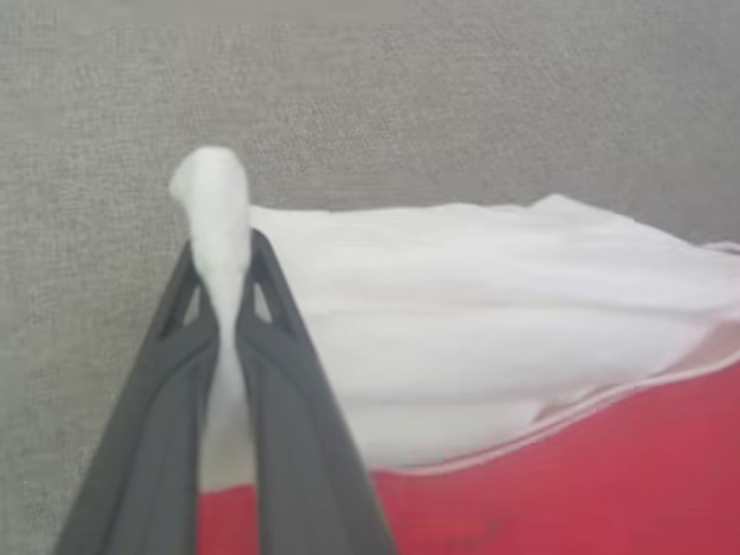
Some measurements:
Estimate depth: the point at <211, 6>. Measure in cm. Around 29.1 centimeters.
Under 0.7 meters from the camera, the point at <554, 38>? yes
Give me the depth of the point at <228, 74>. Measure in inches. Around 10.7 inches.
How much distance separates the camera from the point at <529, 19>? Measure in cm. It's roughly 37.1 centimeters from the lens.
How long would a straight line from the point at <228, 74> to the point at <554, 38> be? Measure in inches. About 8.2 inches, straight-line.
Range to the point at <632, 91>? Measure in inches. Looks like 14.4 inches.
